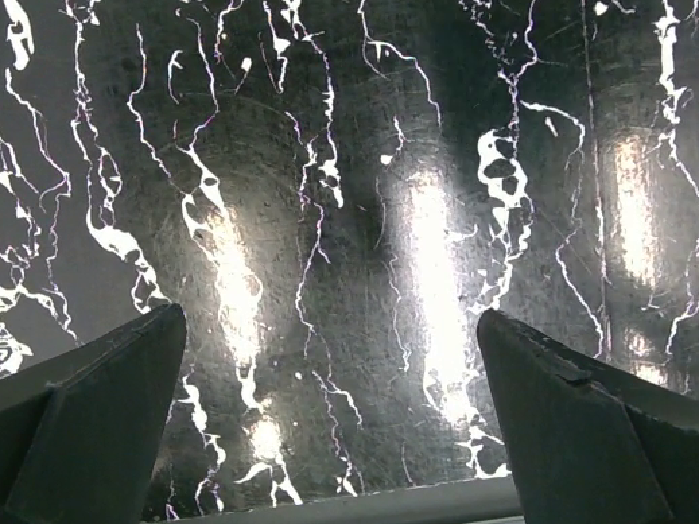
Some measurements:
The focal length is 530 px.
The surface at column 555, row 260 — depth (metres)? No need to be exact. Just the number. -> 0.30
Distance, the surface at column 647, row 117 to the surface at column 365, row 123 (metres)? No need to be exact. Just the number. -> 0.15
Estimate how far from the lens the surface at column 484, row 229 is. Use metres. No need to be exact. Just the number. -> 0.29
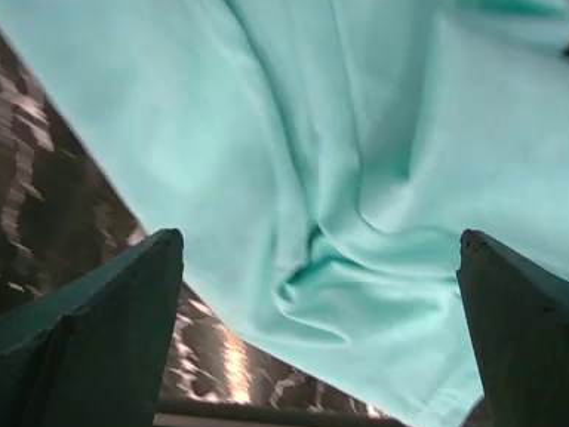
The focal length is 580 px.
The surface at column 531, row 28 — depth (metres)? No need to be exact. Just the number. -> 0.22
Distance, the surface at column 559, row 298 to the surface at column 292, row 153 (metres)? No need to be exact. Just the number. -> 0.19
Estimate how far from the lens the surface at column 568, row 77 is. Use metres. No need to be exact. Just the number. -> 0.22
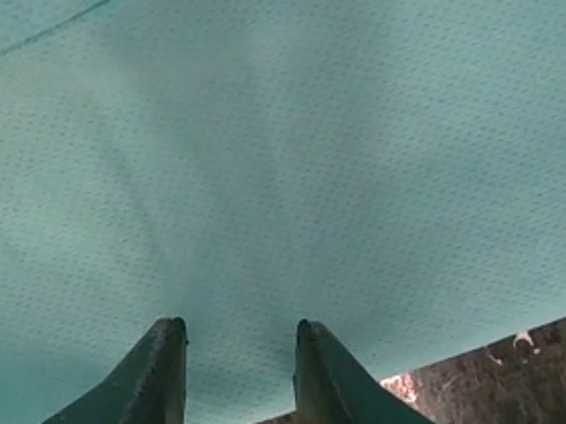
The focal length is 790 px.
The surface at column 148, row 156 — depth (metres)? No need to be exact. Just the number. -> 0.14
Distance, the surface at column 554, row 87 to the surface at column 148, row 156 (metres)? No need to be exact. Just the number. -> 0.07
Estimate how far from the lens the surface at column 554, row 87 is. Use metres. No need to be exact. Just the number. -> 0.14
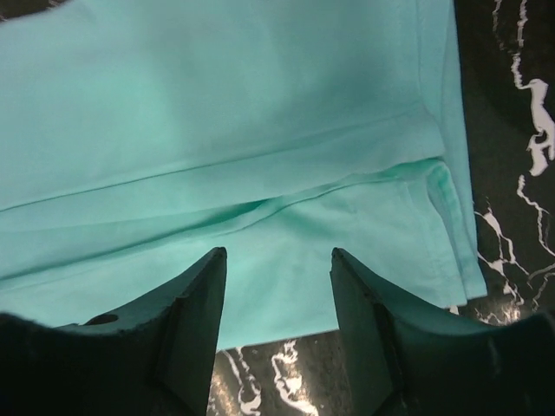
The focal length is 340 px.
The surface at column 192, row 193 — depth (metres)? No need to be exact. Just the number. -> 0.22
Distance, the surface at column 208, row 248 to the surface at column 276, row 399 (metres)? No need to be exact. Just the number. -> 0.15
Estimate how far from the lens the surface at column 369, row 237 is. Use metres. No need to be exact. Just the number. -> 0.21
